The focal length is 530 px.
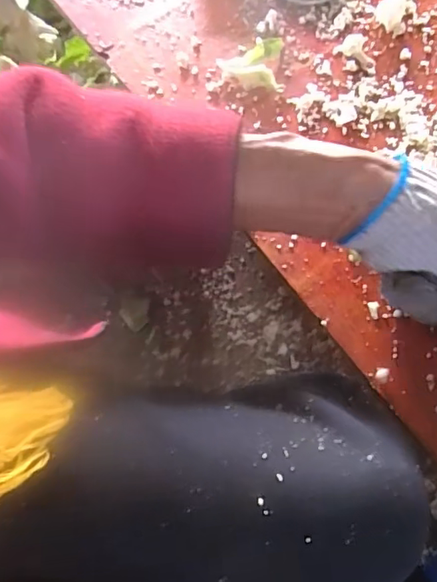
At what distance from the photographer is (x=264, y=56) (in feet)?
1.354

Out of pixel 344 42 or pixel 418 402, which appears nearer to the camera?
pixel 418 402

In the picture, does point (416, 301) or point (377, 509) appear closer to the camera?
point (377, 509)

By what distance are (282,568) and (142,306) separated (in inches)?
22.50

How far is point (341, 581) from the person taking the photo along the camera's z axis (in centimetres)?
21.2

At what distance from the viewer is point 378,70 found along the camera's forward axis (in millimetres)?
404

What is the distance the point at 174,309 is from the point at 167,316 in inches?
0.55

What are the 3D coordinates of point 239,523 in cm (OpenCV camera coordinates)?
(0.9, 9.5, 21.3)

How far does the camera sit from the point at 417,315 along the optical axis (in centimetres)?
29.2

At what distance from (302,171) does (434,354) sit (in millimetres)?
140

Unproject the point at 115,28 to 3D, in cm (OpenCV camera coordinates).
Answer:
(-8.0, -21.2, 46.0)

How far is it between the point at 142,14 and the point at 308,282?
0.275 m

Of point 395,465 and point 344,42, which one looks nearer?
point 395,465

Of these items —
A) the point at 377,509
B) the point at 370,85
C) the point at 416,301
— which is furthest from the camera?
the point at 370,85

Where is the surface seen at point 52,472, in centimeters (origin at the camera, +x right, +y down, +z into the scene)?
(-7.0, 7.9, 23.6)

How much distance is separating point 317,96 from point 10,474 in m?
0.329

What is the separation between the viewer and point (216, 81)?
1.366 ft

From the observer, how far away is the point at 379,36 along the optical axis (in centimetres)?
41.0

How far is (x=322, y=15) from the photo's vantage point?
42.8cm

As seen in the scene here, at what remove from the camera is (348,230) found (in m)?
0.281

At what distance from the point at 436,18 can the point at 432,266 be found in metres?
0.252

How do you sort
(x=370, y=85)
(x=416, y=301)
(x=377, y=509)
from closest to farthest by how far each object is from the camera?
(x=377, y=509) < (x=416, y=301) < (x=370, y=85)

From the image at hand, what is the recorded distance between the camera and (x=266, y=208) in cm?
28.9
